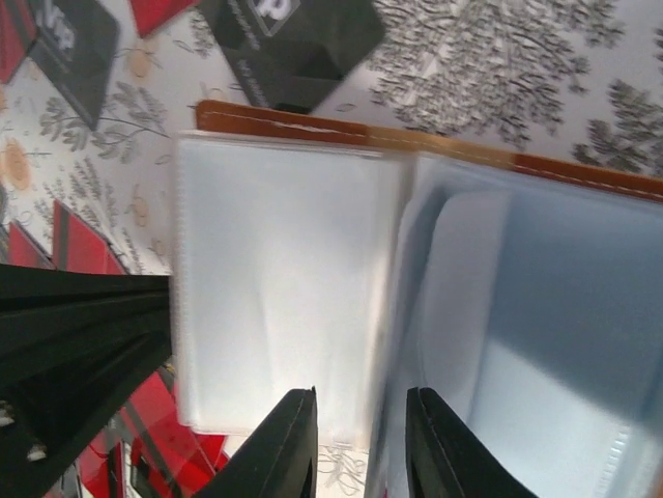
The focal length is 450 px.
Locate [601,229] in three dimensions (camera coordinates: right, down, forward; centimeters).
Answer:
(5.8, -0.4, 9.2)

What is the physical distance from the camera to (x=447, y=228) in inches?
4.36

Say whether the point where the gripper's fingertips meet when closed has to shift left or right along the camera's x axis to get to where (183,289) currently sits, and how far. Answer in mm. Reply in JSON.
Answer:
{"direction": "left", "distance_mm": 49}

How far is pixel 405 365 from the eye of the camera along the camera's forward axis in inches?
4.94

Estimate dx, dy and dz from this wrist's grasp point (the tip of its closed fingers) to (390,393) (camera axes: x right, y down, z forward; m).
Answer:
(0.010, 0.008, 0.035)

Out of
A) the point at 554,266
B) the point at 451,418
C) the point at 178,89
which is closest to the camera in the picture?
the point at 451,418

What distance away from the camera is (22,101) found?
9.66 inches

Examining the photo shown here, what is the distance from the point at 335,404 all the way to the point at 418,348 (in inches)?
1.23

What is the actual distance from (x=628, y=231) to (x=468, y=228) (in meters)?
0.034

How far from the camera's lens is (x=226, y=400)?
0.136m

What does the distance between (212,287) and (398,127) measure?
6.8 centimetres

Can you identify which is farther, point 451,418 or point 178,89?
point 178,89

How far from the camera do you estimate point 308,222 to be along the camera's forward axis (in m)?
0.117

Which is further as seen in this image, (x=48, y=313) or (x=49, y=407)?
(x=49, y=407)

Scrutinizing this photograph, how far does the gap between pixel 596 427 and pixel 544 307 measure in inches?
1.23

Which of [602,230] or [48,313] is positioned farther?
[48,313]

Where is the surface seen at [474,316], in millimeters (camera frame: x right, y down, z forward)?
(37, 17, 112)

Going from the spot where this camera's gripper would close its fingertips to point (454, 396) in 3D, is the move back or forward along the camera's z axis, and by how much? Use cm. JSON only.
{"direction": "forward", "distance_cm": 2.4}

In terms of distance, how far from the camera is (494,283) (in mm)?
108

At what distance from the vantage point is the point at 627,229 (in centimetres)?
9.0

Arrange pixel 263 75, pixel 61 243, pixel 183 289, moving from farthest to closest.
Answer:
pixel 61 243 → pixel 263 75 → pixel 183 289

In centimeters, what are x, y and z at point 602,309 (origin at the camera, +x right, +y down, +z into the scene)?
(6.0, 1.4, 9.5)

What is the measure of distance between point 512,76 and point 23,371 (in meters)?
0.145

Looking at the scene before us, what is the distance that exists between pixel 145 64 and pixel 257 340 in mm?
123

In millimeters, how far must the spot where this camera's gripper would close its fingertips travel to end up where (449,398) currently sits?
36

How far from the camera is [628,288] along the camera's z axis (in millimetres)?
91

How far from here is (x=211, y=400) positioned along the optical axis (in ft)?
0.447
